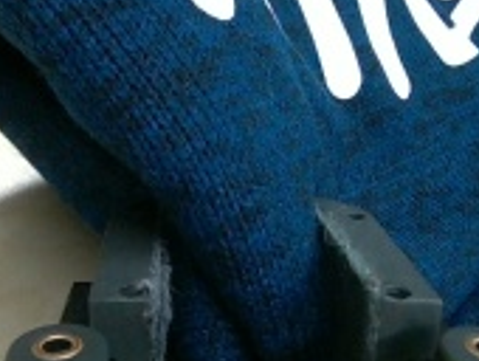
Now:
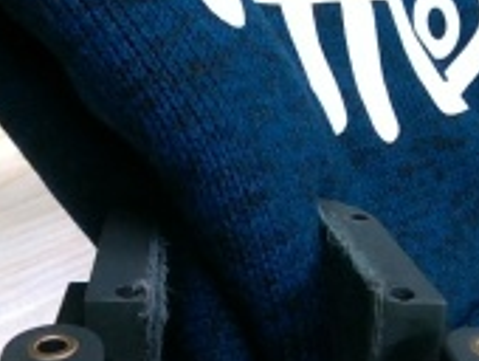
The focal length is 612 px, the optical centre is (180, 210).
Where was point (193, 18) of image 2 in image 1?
moved
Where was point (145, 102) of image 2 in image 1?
moved
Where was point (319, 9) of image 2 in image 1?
moved
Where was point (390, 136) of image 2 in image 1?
moved
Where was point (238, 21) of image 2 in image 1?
moved
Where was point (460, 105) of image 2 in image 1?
moved
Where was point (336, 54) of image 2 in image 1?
moved
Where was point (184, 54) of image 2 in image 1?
moved
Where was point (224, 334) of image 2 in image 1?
moved
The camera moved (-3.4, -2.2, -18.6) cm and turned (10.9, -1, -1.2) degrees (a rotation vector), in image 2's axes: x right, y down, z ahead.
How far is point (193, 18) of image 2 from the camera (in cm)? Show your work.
Same point in image 1: it moved, so can't triangulate
Depth by eye ≈ 8.5 cm
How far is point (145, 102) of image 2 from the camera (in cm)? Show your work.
Same point in image 1: it moved, so can't triangulate
Depth by eye ≈ 8.2 cm
